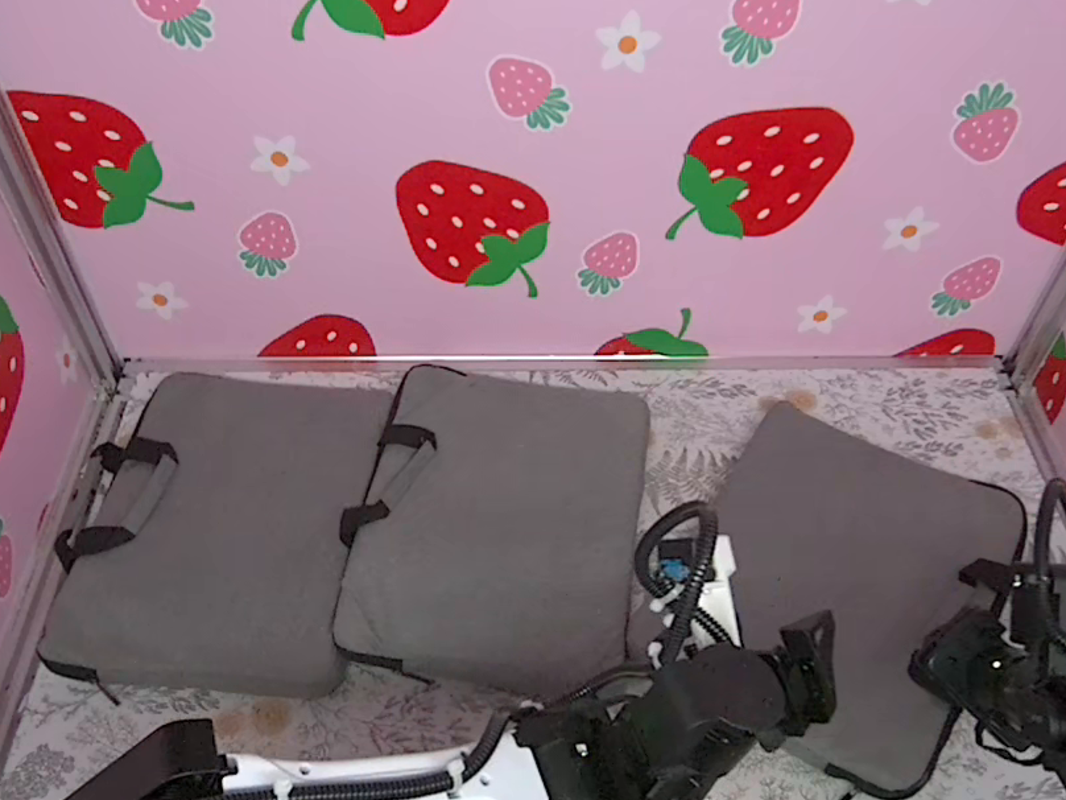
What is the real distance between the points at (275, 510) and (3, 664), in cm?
33.0
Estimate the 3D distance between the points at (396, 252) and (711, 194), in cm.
37.3
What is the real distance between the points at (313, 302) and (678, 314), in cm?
46.1
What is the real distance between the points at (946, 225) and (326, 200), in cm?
71.7
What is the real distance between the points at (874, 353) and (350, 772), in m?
1.029
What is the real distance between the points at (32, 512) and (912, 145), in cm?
107.9
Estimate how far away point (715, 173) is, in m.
1.070
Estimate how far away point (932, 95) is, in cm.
100.4
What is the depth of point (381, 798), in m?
0.488
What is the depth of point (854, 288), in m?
1.190
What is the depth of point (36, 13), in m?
0.927
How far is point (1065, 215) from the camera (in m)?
1.104
